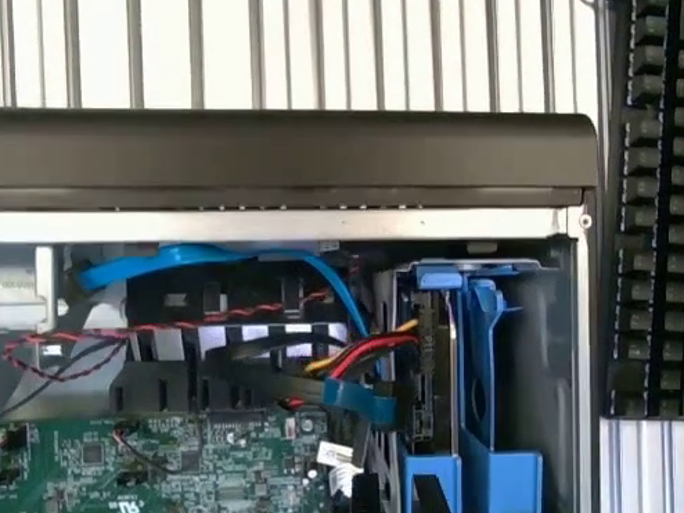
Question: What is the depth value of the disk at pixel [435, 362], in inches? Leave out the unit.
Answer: 8.4

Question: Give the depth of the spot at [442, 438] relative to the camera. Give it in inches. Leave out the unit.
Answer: 8.4

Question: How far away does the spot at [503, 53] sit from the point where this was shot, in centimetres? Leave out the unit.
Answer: 39.2

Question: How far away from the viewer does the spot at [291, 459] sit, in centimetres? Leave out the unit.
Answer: 33.8

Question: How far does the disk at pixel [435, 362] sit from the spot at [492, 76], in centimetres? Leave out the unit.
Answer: 25.4

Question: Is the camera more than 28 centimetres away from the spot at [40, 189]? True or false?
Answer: false

